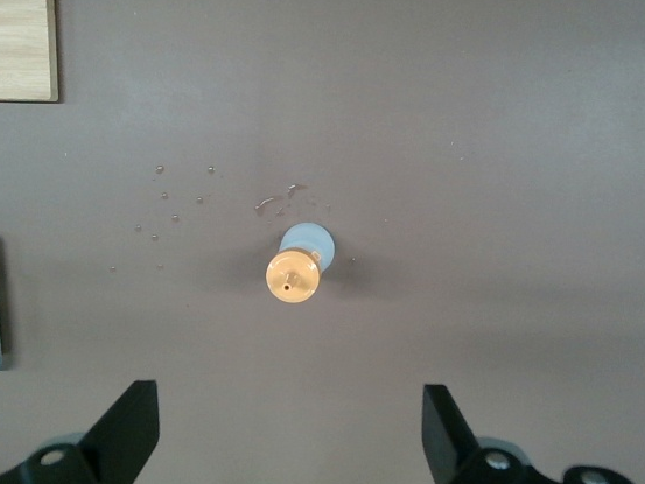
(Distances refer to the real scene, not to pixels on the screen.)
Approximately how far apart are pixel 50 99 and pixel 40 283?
256 mm

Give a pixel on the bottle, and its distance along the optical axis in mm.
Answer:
(293, 272), 437 mm

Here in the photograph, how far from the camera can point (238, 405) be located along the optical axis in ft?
2.130

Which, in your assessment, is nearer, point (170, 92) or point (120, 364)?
point (170, 92)

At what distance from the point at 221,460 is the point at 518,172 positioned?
0.579 metres

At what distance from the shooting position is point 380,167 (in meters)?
0.581

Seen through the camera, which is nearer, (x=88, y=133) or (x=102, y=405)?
(x=88, y=133)

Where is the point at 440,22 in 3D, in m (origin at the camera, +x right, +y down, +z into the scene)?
(0.146, -0.271, 0.547)

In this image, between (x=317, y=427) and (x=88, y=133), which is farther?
(x=317, y=427)

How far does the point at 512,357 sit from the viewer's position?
0.613 meters

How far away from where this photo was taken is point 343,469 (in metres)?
0.657

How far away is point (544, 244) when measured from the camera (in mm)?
585

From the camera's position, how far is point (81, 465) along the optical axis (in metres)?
0.103

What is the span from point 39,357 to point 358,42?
2.057 feet

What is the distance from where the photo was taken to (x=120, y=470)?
0.125 m

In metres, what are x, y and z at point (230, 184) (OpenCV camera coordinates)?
(-0.122, -0.076, 0.597)

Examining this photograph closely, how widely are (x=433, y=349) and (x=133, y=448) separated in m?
0.534

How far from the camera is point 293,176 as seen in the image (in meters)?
0.590
